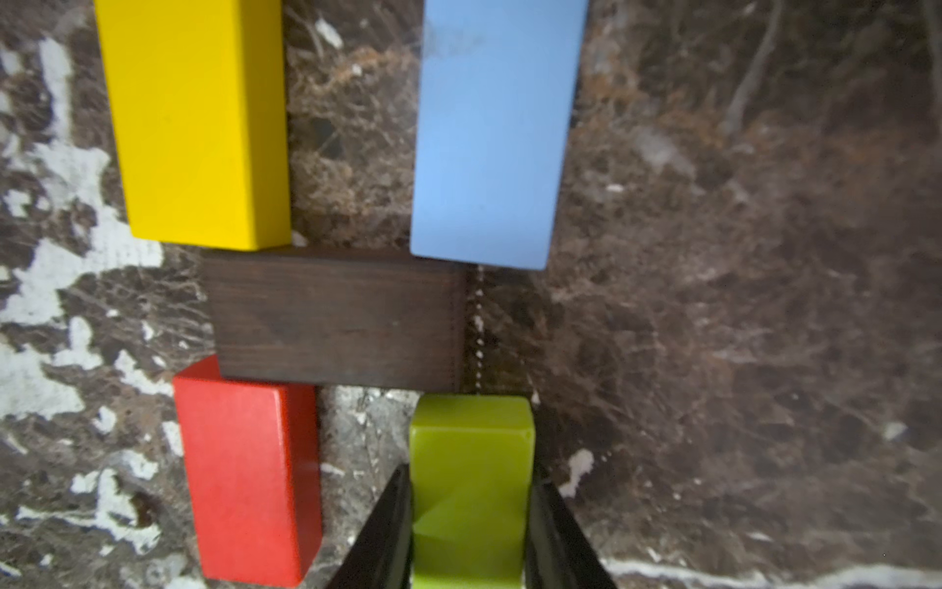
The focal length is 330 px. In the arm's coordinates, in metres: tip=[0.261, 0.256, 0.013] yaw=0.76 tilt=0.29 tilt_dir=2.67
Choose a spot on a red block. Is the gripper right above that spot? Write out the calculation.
Red block: at (248, 474)
Where the gripper would land: (469, 484)
Error right in the picture ≈ -0.057 m
Error up in the picture ≈ 0.007 m
Picture right, in the arm's axes = (cos(yaw), sin(yaw)) = (cos(0.76), sin(0.76)) = (0.725, 0.689)
Picture up, in the arm's axes = (-sin(yaw), cos(yaw)) = (-0.689, 0.725)
Move = error right · picture right + error up · picture up = -0.057 · (0.725, 0.689) + 0.007 · (-0.689, 0.725) = (-0.046, -0.034) m
Target = tip + move = (0.261, 0.256) + (-0.046, -0.034) = (0.215, 0.222) m
Length of the move = √((-0.046)² + (-0.034)²) = 0.057 m
Lined up (within 0.02 m)? 0.057 ≥ 0.02, so no
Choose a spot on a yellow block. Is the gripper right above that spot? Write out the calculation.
Yellow block: at (199, 116)
Where the gripper would land: (469, 484)
Error right in the picture ≈ -0.053 m
Error up in the picture ≈ 0.088 m
Picture right, in the arm's axes = (cos(yaw), sin(yaw)) = (cos(0.76), sin(0.76)) = (0.725, 0.689)
Picture up, in the arm's axes = (-sin(yaw), cos(yaw)) = (-0.689, 0.725)
Move = error right · picture right + error up · picture up = -0.053 · (0.725, 0.689) + 0.088 · (-0.689, 0.725) = (-0.099, 0.027) m
Target = tip + move = (0.261, 0.256) + (-0.099, 0.027) = (0.162, 0.283) m
Length of the move = √((-0.099)² + 0.027²) = 0.103 m
Lined up (within 0.02 m)? 0.103 ≥ 0.02, so no
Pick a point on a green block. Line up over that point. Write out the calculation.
Green block: at (472, 433)
Where the gripper would land: (469, 484)
Error right in the picture ≈ 0.002 m
Error up in the picture ≈ 0.023 m
Picture right, in the arm's axes = (cos(yaw), sin(yaw)) = (cos(0.76), sin(0.76)) = (0.725, 0.689)
Picture up, in the arm's axes = (-sin(yaw), cos(yaw)) = (-0.689, 0.725)
Move = error right · picture right + error up · picture up = 0.002 · (0.725, 0.689) + 0.023 · (-0.689, 0.725) = (-0.014, 0.018) m
Target = tip + move = (0.261, 0.256) + (-0.014, 0.018) = (0.247, 0.274) m
Length of the move = √((-0.014)² + 0.018²) = 0.023 m
Lined up before the move (within 0.02 m)? 0.023 ≥ 0.02, so no
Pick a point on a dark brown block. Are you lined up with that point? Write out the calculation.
Dark brown block: at (337, 317)
Where the gripper would land: (469, 484)
Error right in the picture ≈ -0.029 m
Error up in the picture ≈ 0.048 m
Picture right, in the arm's axes = (cos(yaw), sin(yaw)) = (cos(0.76), sin(0.76)) = (0.725, 0.689)
Picture up, in the arm's axes = (-sin(yaw), cos(yaw)) = (-0.689, 0.725)
Move = error right · picture right + error up · picture up = -0.029 · (0.725, 0.689) + 0.048 · (-0.689, 0.725) = (-0.054, 0.015) m
Target = tip + move = (0.261, 0.256) + (-0.054, 0.015) = (0.207, 0.271) m
Length of the move = √((-0.054)² + 0.015²) = 0.056 m
Lined up (within 0.02 m)? 0.056 ≥ 0.02, so no
